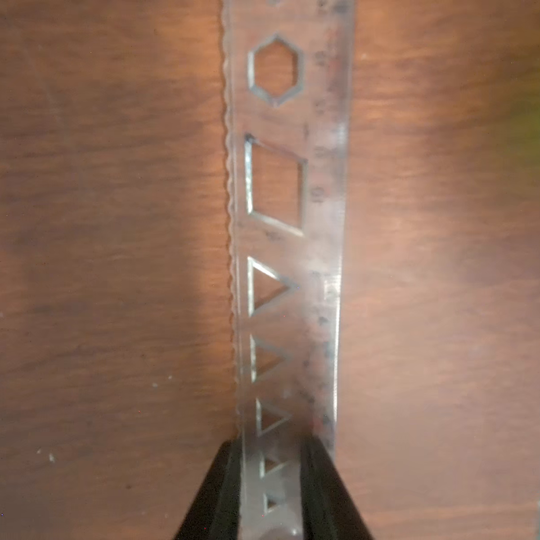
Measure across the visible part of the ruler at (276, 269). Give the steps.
Physical size ≈ 3.1 cm
Edge pixels: (230, 269), (340, 269)
Apparent size = 340 - 230 = 110 px
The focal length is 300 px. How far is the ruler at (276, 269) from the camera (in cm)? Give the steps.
Distance = focal length × physical size / apparent size = 300 × 3.1 / 110 = 8.5 cm
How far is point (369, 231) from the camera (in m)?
0.08
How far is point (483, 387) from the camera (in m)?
0.09
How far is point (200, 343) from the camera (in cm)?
9.1
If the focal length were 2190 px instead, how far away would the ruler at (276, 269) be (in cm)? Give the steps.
Distance = focal length × physical size / apparent size = 2190 × 3.1 / 110 = 61.7 cm
